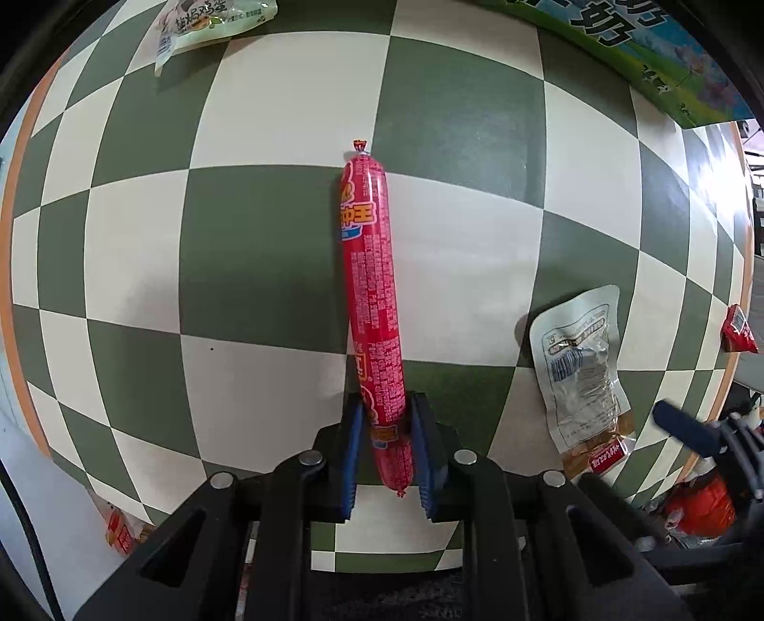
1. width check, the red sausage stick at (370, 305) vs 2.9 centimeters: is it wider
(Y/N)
N
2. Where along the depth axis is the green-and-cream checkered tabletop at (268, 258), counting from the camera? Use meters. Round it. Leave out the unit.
0.10
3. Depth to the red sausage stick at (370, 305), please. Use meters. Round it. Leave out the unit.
0.09
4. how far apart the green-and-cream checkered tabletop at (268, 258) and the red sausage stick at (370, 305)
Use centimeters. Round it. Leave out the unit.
5
